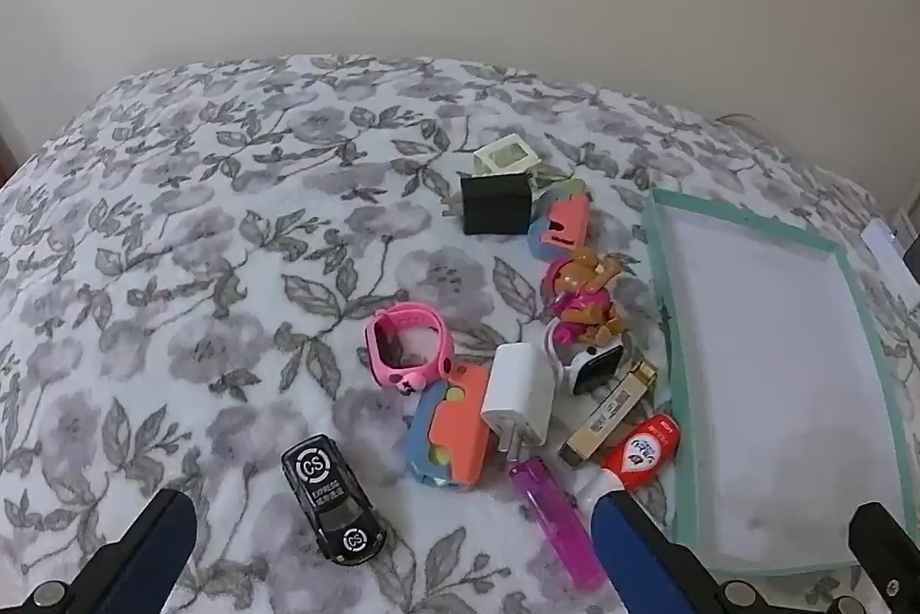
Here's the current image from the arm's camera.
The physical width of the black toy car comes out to 3.2 centimetres.
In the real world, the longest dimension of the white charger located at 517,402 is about 6.8 centimetres.
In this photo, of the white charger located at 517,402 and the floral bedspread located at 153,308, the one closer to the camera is the white charger.
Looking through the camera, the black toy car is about 22.5 centimetres away.
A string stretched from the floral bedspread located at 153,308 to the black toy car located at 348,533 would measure 23.7 centimetres.
